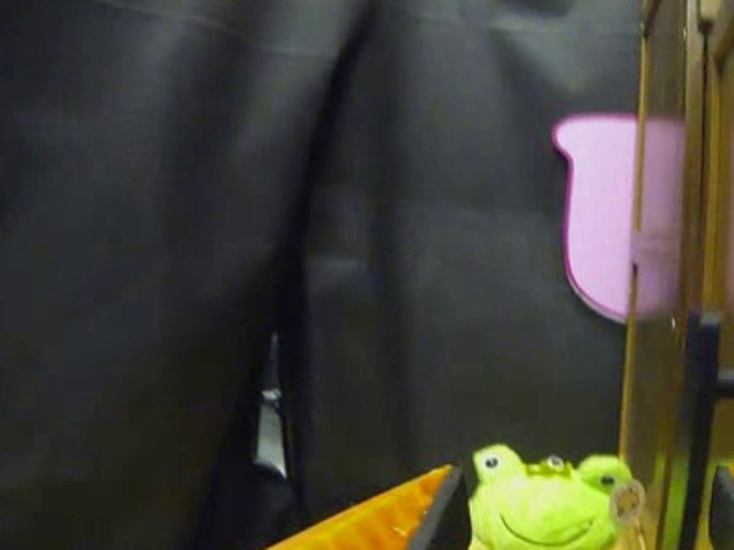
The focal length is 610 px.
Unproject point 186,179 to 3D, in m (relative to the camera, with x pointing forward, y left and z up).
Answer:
(0.405, 0.131, 0.070)

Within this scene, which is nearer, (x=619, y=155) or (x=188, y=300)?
(x=188, y=300)

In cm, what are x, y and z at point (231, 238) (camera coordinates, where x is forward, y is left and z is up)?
(43.8, 10.3, 2.7)

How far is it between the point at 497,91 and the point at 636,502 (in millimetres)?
501

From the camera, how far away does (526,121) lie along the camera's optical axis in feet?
2.043

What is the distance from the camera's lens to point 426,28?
24.70 inches

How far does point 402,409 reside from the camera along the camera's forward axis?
2.164 feet

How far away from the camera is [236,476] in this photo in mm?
554

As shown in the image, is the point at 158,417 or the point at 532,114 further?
the point at 532,114

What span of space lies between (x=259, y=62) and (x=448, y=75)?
0.258 m

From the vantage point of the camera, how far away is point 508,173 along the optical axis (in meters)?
0.627

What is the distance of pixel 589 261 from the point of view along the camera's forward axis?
61.9cm

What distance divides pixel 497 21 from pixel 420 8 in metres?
0.093

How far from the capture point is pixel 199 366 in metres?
0.422

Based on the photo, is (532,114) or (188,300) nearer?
(188,300)

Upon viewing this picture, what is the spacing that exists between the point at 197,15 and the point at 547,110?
403mm

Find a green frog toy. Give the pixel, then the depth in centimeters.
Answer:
[543, 543], 38.8 centimeters

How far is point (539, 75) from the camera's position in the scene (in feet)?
2.024
